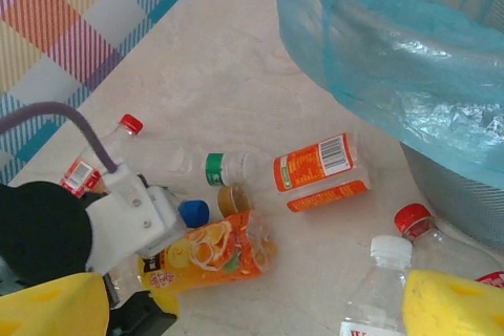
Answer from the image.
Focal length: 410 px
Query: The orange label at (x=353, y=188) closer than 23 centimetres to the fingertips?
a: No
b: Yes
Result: a
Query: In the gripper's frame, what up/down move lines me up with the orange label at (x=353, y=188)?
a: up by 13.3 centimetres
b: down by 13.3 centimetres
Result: b
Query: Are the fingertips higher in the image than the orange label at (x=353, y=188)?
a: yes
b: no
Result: b
